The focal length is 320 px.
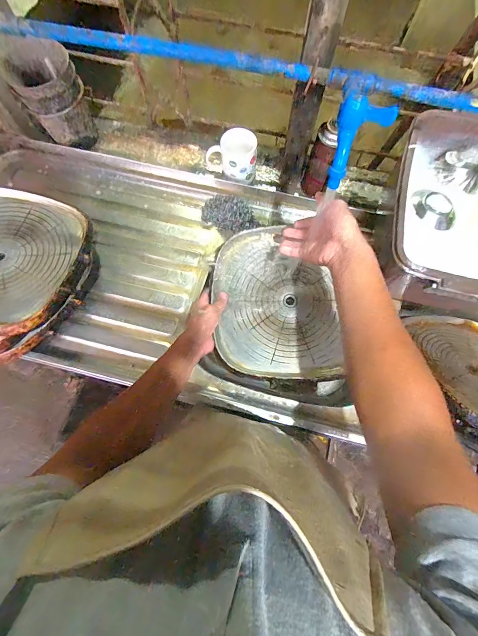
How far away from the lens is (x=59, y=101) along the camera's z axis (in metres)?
0.688

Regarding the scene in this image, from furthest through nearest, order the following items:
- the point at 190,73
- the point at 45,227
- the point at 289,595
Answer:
the point at 190,73, the point at 45,227, the point at 289,595

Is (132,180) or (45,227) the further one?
(132,180)

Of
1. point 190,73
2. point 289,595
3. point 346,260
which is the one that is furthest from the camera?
point 190,73

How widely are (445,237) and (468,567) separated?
513 millimetres

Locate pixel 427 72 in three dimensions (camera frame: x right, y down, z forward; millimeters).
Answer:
(355, -463, 592)

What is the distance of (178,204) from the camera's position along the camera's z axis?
754 millimetres

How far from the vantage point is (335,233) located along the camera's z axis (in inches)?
17.73

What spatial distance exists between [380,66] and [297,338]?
54.0 centimetres

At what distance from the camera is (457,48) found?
556 millimetres

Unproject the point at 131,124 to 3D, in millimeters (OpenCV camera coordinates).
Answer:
(-281, -507, 825)

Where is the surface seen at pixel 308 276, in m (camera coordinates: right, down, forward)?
(0.140, -0.084, 0.640)

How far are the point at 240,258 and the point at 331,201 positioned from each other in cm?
23.4

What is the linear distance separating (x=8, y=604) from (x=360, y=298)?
0.398m

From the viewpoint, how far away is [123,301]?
662 millimetres

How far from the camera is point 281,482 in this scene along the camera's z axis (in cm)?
28.1

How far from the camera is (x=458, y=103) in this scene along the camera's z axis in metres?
0.468

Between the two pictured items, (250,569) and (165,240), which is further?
(165,240)

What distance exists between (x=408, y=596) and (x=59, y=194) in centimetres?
91.7

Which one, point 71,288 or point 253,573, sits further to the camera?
point 71,288

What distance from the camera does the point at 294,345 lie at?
609 millimetres

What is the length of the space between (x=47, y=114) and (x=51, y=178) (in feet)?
0.439

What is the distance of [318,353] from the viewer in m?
0.595
